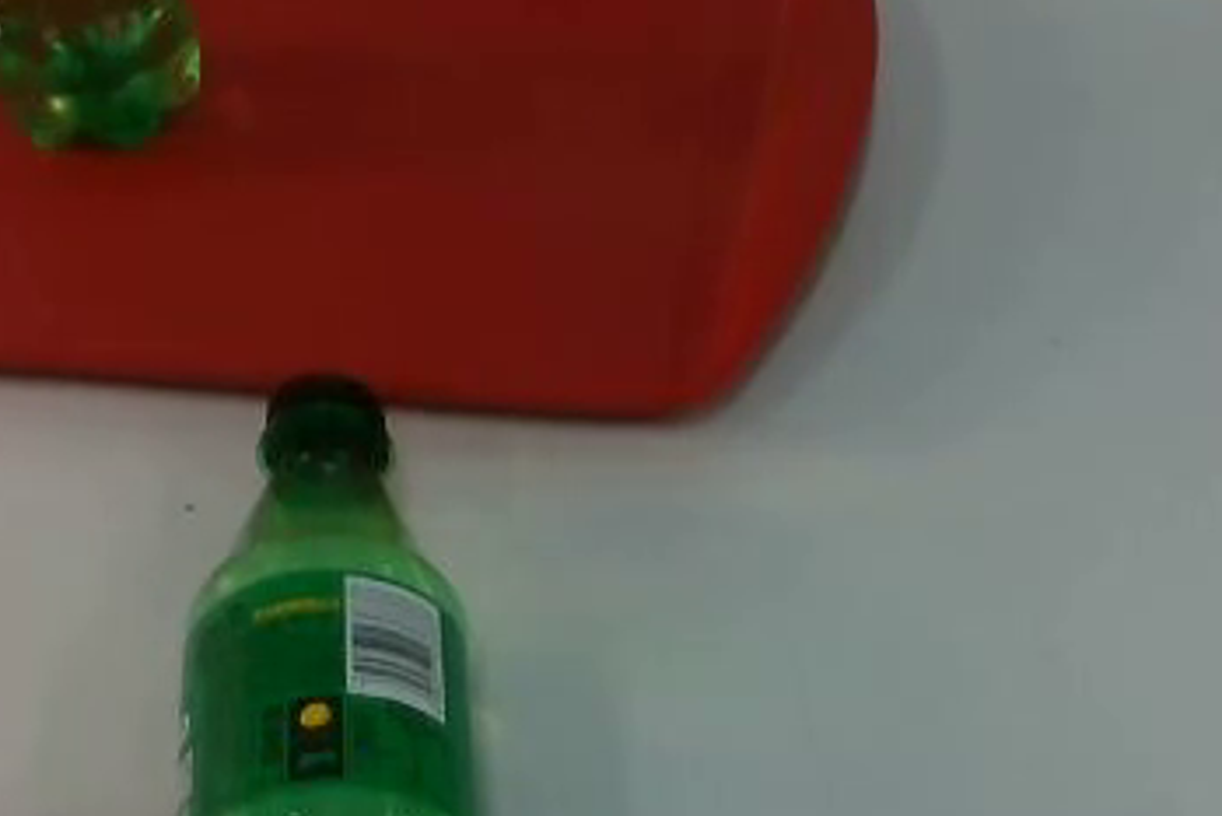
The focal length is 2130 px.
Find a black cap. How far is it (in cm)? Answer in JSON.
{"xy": [320, 415], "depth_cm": 51.7}
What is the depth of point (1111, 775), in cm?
49.5
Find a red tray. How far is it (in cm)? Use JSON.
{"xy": [516, 148], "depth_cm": 64.9}
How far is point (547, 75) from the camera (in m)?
0.673
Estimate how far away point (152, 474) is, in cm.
56.6
